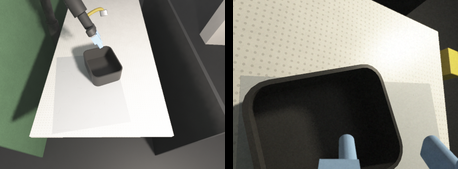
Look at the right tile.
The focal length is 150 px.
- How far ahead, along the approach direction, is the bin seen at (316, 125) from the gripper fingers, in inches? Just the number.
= 5.7
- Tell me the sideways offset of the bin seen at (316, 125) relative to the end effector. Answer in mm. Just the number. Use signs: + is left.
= 78
